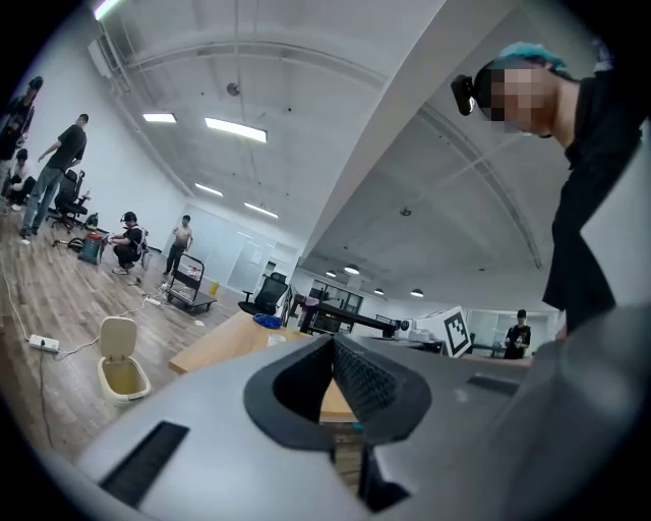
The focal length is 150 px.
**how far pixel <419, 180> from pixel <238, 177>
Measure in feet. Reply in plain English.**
Between pixel <419, 180> and pixel <238, 177>, the distance is 18.0 ft.

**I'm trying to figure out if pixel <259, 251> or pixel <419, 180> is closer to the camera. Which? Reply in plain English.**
Of the two, pixel <259, 251> and pixel <419, 180>, the one nearest the camera is pixel <419, 180>.

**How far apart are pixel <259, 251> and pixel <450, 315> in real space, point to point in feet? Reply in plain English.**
The vector from pixel <259, 251> to pixel <450, 315> has a length of 20.2 ft.

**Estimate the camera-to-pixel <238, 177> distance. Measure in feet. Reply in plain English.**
Looking through the camera, pixel <238, 177> is about 15.0 ft away.

